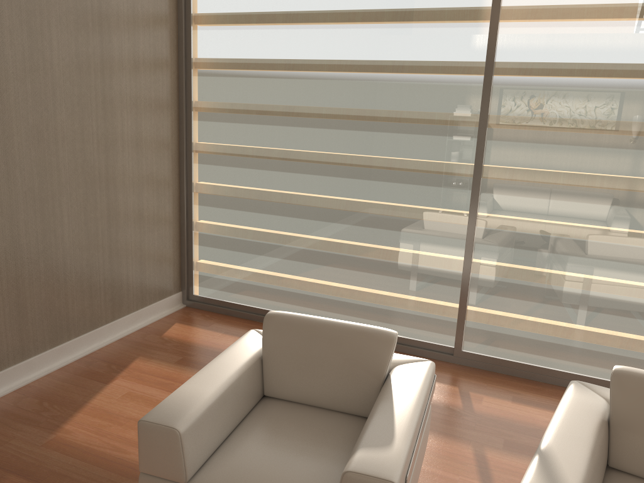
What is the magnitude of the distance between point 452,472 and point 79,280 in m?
2.46

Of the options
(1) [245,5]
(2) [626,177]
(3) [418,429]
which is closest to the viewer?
(3) [418,429]

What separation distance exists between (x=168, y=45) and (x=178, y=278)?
1760mm

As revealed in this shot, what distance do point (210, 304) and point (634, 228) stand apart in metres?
3.00

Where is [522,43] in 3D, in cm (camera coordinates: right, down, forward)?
(114, -113, 318)

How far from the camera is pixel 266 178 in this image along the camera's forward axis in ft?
13.2

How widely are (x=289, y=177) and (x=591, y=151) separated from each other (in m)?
1.93

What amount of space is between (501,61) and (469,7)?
0.38 meters

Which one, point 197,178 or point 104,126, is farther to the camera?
point 197,178

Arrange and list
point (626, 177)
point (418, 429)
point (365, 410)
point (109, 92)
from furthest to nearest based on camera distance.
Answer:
point (109, 92)
point (626, 177)
point (365, 410)
point (418, 429)

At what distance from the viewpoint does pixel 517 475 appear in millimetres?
2585

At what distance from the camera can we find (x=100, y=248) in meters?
3.64

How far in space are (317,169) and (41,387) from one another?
2158 mm

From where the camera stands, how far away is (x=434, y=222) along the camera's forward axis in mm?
3605

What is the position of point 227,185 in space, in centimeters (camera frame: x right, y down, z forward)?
(-70, -42, 417)

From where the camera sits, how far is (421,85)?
3.47 m

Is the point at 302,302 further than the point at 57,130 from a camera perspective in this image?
Yes

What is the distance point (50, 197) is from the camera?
10.6 feet

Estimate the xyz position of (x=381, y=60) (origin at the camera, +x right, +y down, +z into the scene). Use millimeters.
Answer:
(377, -1151, 3537)

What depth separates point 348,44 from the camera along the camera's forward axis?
3.60m

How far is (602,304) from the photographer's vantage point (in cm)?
328

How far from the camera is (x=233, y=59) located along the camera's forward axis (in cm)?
394

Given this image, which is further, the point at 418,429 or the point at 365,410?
the point at 365,410
